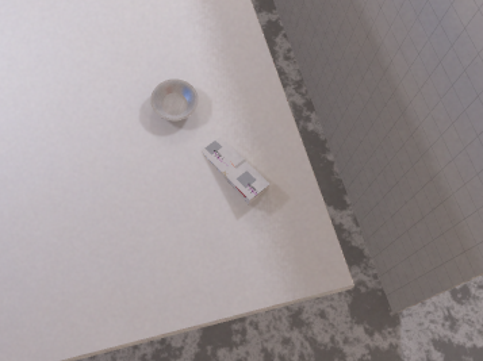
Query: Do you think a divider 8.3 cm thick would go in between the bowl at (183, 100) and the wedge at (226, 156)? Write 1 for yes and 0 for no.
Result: 0
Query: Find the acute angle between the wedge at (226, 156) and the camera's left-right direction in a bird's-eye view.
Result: 49 degrees.
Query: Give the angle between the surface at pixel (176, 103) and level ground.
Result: 0 degrees.
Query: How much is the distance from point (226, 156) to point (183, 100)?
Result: 12.6 cm.
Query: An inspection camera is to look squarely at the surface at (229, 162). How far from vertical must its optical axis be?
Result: 11 degrees.
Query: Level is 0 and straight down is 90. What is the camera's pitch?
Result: 69 degrees.
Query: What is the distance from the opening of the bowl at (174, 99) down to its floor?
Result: 1.6 cm.
